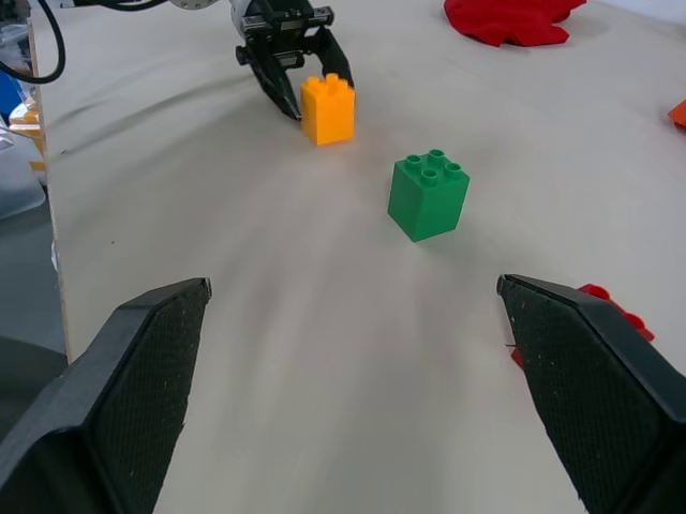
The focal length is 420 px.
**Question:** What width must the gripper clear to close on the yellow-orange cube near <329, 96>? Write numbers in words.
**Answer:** four centimetres

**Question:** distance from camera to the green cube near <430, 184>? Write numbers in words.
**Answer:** twenty-three centimetres

